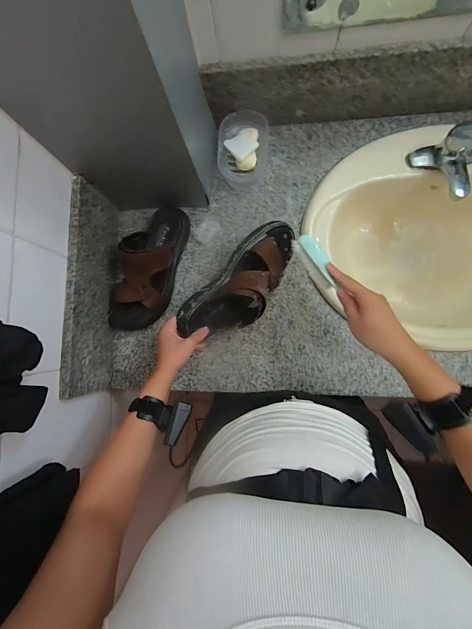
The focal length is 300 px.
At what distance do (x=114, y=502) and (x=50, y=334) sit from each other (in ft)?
0.922

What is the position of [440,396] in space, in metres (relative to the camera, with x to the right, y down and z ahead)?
(0.248, 0.100, 0.371)

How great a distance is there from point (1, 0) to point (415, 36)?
591mm

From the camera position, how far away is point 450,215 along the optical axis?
2.188ft

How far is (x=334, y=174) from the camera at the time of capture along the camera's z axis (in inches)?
25.27

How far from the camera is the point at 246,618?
7.08 inches

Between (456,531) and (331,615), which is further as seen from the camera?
(456,531)

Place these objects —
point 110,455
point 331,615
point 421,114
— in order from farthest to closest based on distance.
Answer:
1. point 421,114
2. point 110,455
3. point 331,615

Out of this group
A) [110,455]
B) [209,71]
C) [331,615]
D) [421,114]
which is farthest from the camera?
[421,114]

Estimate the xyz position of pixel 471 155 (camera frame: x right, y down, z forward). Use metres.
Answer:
(0.461, -0.313, 0.603)

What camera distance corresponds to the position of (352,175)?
636 mm

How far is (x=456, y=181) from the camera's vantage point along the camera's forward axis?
567 millimetres

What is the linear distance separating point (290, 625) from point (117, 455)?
0.309m

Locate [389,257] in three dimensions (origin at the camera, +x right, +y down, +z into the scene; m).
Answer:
(0.368, -0.138, 0.728)

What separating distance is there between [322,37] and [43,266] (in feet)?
1.926

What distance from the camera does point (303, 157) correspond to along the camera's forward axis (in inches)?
25.67

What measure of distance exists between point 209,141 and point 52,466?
2.173ft

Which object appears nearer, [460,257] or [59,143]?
[59,143]

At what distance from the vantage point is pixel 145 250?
23.66 inches

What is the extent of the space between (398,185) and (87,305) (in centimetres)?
68.0

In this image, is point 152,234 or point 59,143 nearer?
point 59,143

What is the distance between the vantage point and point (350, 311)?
438 millimetres

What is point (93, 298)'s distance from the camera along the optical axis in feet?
1.877
